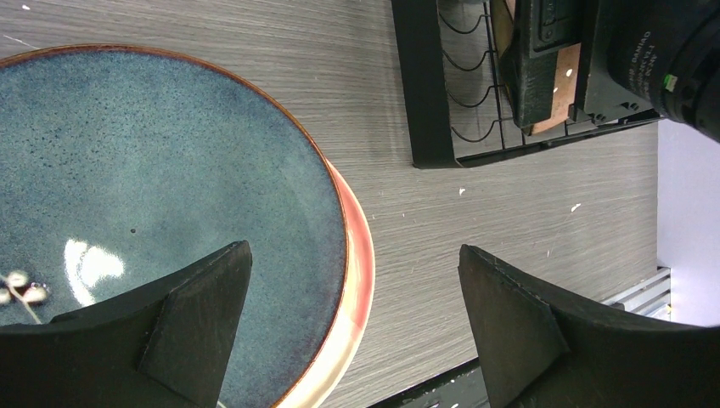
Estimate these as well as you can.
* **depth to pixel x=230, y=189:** 8.3 inches.
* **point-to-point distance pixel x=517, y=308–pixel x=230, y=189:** 6.6 inches.
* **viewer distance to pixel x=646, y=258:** 25.7 inches.
